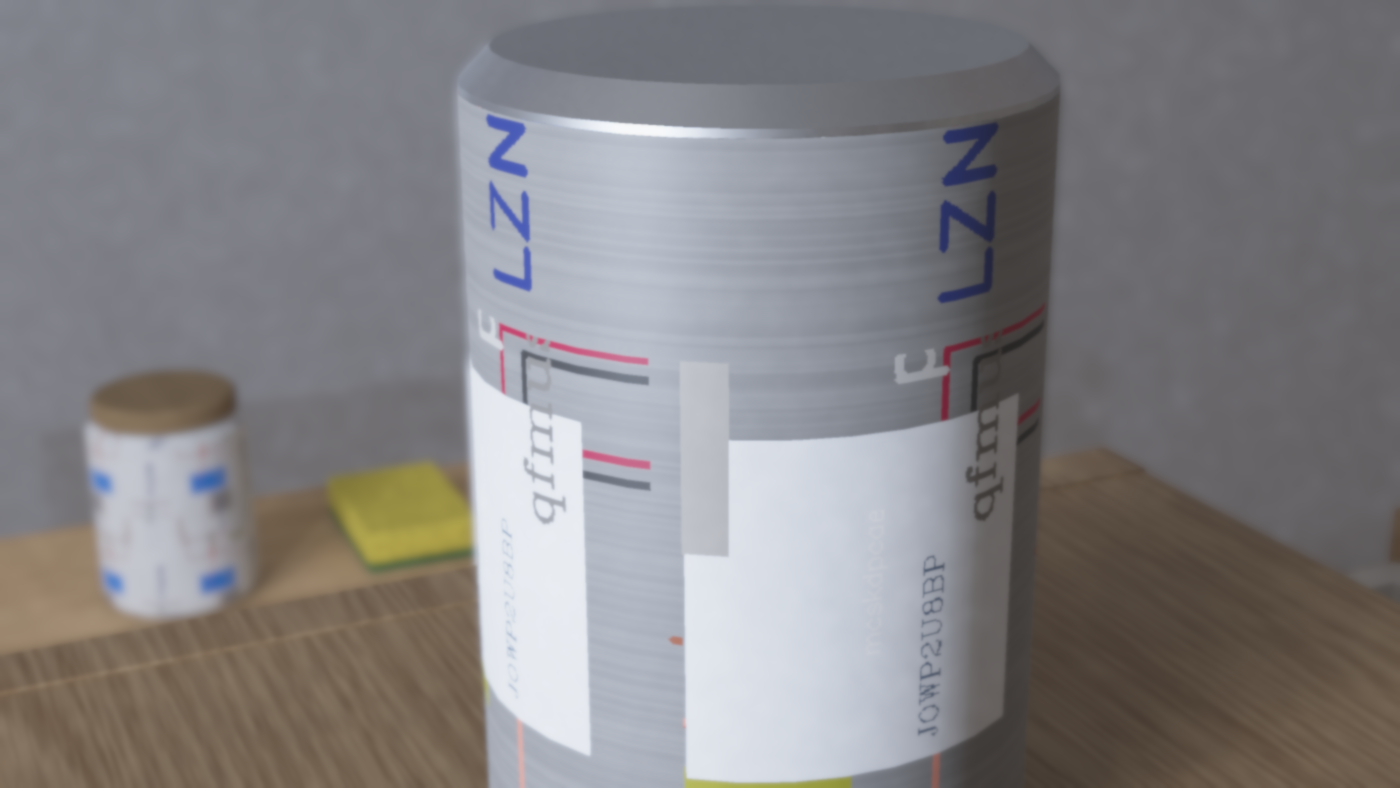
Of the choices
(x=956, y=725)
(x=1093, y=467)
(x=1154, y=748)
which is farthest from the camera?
(x=1093, y=467)

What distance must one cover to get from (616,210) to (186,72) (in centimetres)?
222.7

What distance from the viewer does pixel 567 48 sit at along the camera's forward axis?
229mm

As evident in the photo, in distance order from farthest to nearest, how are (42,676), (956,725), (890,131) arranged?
1. (42,676)
2. (956,725)
3. (890,131)

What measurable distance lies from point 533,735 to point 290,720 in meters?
0.074

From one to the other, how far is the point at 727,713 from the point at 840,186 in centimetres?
6.4

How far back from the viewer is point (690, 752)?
227mm

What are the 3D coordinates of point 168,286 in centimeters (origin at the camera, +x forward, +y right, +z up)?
(238.4, -66.1, 13.4)

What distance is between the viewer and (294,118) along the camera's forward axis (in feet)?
7.842

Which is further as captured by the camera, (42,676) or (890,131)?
(42,676)

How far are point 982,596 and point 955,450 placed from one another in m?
0.021

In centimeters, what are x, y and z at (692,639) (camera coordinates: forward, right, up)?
(22.2, -0.1, -2.8)

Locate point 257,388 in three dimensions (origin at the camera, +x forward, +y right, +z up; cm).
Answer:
(247.2, -57.1, 0.7)

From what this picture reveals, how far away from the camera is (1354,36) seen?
308.4 cm

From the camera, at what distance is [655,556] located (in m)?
0.220

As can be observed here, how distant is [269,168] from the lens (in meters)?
2.395

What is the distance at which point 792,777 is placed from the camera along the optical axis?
227 millimetres

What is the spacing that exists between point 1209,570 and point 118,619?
0.879 metres

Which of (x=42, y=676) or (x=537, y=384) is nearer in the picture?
(x=537, y=384)

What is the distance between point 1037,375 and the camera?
0.233 m

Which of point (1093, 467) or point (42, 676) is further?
point (1093, 467)

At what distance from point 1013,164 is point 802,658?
61 millimetres

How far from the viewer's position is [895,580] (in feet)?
0.728
